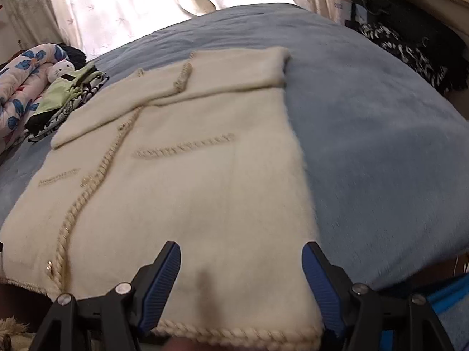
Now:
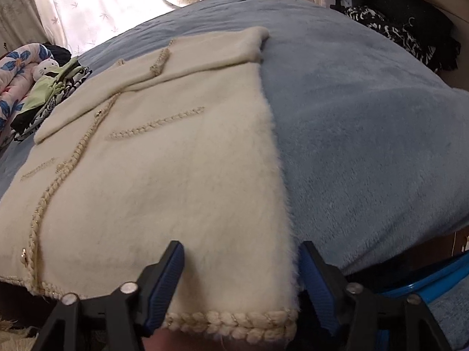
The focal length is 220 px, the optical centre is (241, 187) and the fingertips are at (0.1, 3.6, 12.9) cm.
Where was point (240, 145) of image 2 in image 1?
[277, 183]
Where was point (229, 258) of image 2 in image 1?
[267, 283]
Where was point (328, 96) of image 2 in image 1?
[351, 132]
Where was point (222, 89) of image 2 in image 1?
[250, 115]
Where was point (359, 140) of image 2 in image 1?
[380, 183]
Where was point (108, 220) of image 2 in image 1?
[149, 245]
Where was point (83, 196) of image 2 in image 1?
[116, 217]
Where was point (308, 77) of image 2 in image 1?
[331, 107]
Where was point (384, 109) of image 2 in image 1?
[402, 151]
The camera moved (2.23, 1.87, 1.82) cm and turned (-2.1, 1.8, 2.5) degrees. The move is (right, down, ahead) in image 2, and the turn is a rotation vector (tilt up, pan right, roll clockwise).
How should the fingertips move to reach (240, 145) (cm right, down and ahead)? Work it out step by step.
Match in image 1: (277, 183)
Lens distortion: small
Corrected for the turn = (277, 183) rotated by (2.1, -1.8, -2.5) degrees = (270, 174)
Parallax in x = 270 - 240 = 30 px
Pixels from centre = 270 - 241 = 29 px
Depth = (focal length * move right - pixels from centre * move ahead) / parallax = (220 * 2.23 - 29 * 1.82) / 30 = (490.6 - 52.78) / 30 = 437.82 / 30 = 14.6 cm
Right of the camera = (x - centre x) * depth / focal length = (240 - 241) * 14.6 / 220 = -0.1 cm
Down from the camera = (y - centre y) * depth / focal length = (145 - 187) * 14.6 / 220 = -2.8 cm
From the fingertips = (right, down, depth) - fingertips = (-0.1, -2.8, 14.6) - (0.1, 3.6, 12.9) = (-0.2, -6.4, 1.7) cm
Between the fingers? no
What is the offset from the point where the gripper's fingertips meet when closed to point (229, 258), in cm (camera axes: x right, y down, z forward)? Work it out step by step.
Match in image 1: (267, 283)
Lens distortion: too large to triangulate
Depth by eye ≈ 11.3 cm
Right of the camera ≈ -0.6 cm
Down from the camera ≈ 3.8 cm
From the fingertips = (right, down, depth) - fingertips = (-0.6, 3.8, 11.3) - (0.1, 3.6, 12.9) = (-0.7, 0.2, -1.6) cm
Between the fingers? yes
